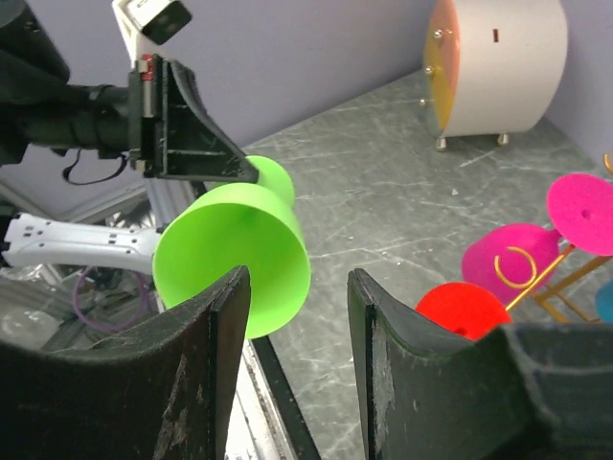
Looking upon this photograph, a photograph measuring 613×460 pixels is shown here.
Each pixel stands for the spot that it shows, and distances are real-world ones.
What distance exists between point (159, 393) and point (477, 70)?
0.653 m

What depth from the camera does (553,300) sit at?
1.995ft

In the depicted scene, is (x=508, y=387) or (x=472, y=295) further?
(x=472, y=295)

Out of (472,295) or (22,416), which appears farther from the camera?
(472,295)

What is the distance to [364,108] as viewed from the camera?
2.807 feet

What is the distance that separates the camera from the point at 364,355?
0.109 m

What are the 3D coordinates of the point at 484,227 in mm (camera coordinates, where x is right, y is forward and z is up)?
(310, 683, -1)

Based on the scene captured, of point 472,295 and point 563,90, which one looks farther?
point 563,90

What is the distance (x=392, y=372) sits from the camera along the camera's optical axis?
0.241 ft

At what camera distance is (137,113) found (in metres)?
0.301

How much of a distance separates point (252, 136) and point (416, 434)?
852 mm

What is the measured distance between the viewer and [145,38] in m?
0.301

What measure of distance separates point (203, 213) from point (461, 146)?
68.9cm

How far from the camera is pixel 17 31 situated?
267mm

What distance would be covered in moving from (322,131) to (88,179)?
499 mm

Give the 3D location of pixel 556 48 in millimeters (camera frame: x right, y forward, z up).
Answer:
(371, 571, 274)

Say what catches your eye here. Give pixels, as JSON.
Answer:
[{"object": "green glass", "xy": [236, 259]}]

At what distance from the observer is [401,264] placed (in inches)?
26.23
